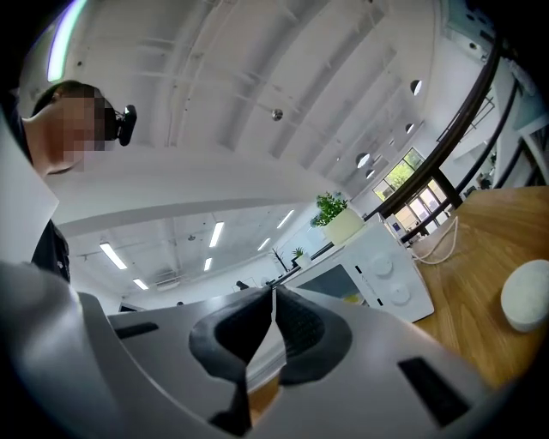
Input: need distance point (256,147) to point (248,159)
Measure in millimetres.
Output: roughly 570 millimetres
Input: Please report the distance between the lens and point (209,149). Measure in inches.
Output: Around 79.9 inches.
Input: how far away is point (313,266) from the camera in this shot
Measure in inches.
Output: Roughly 13.7 inches from the viewpoint.
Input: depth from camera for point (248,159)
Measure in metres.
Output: Its depth is about 2.563 metres.
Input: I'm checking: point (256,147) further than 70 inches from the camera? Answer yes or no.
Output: Yes
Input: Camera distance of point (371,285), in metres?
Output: Estimated at 0.240 metres.
